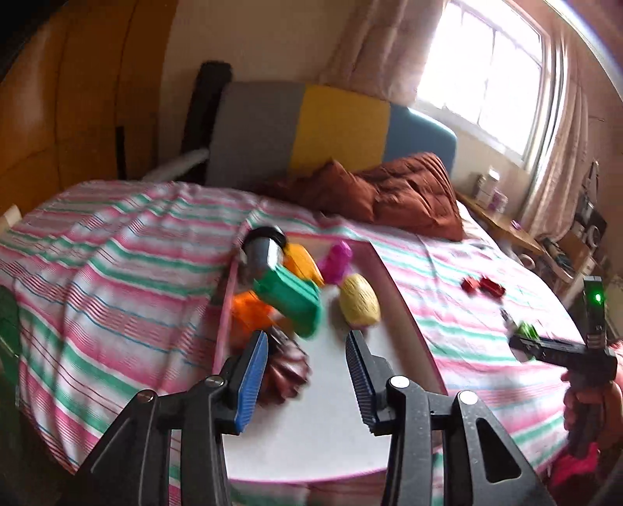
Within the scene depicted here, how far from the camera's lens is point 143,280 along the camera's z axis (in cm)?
25.3

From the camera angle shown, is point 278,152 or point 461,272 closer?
point 461,272

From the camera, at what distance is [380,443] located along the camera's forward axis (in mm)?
152

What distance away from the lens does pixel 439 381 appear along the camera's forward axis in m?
0.178

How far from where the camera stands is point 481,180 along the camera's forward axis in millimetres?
1105

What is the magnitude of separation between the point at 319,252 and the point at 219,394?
292 millimetres

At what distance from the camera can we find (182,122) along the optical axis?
3.418 ft

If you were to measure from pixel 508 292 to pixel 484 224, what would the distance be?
687 millimetres

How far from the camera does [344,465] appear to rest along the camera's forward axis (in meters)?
0.136

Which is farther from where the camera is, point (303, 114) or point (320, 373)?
point (303, 114)

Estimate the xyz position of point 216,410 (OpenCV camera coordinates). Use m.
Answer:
(-0.030, 0.046, 0.067)

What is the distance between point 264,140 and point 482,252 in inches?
35.80

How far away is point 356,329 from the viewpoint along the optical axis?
0.818 ft

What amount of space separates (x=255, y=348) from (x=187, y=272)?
22.3 cm

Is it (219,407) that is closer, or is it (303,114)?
(219,407)

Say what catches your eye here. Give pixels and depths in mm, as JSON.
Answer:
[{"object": "green spool", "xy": [292, 298], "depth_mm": 215}, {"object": "purple toy", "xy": [337, 261], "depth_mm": 302}, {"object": "flat tray", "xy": [405, 311], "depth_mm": 251}, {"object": "gray cup", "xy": [265, 249], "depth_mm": 265}, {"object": "orange block", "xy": [249, 315], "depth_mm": 215}, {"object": "brown bumpy toy", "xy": [284, 370], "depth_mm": 161}]

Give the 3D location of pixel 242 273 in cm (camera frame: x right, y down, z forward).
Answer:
(-7.3, 0.2, 27.0)

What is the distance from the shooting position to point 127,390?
0.473 ft
